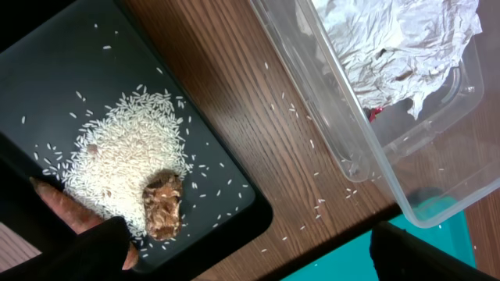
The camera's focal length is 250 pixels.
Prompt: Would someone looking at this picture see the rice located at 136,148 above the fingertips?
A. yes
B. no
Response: A

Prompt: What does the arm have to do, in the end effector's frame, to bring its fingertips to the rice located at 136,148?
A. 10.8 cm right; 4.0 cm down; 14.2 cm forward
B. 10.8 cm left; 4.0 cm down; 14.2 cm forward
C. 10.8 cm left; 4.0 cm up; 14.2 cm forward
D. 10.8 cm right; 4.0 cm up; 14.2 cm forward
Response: B

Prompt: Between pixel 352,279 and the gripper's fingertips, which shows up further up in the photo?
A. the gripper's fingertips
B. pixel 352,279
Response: A

